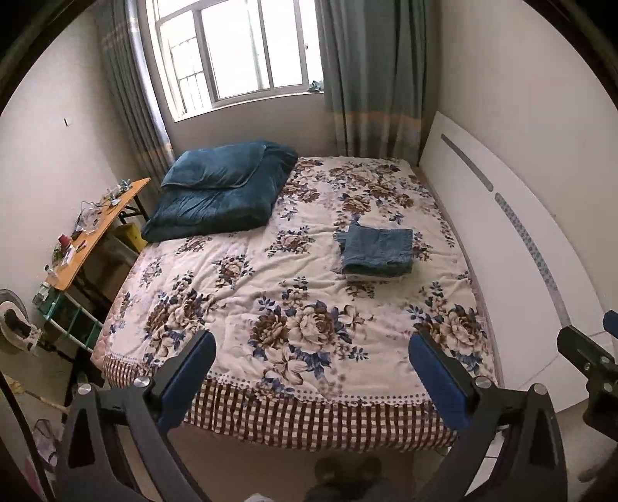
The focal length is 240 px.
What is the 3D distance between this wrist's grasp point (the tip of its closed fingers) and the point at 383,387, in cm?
65.7

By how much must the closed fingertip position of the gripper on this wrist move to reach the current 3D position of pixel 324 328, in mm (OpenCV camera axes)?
(48, 194, 667)

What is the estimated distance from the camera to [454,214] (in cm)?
109.8

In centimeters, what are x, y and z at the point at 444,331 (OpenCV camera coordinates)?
(48.0, 24.8, 72.6)

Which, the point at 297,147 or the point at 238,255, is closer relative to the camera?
the point at 238,255

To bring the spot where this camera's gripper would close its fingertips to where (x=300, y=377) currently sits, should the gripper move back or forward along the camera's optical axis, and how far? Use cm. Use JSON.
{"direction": "forward", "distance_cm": 55.2}

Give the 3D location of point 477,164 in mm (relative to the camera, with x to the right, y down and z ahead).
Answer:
(828, -485, 887)

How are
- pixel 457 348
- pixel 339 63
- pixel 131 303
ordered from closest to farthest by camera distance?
1. pixel 457 348
2. pixel 131 303
3. pixel 339 63

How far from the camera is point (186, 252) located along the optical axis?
1110mm

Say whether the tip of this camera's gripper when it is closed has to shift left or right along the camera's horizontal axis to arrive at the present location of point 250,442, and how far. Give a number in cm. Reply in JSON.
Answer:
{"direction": "left", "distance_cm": 18.6}

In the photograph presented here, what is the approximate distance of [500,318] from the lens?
2.222 feet

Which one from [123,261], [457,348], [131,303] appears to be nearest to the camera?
[457,348]

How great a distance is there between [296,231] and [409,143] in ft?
3.897

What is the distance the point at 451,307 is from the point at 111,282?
7.412ft

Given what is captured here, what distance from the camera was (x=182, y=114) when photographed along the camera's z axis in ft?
5.581

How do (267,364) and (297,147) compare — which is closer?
(267,364)

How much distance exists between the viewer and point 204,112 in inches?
63.05

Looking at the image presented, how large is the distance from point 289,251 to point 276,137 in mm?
1215

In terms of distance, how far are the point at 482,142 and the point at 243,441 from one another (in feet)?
5.316

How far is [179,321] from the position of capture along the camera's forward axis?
0.838m

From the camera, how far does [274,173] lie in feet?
4.357

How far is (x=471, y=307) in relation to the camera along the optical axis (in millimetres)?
770

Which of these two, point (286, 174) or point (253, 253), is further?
point (286, 174)

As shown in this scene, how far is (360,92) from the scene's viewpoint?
4.376ft

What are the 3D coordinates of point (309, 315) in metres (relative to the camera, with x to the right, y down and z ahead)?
(-0.002, 0.190, 0.837)

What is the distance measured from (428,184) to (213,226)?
1.354 metres

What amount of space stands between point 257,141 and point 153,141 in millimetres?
1162
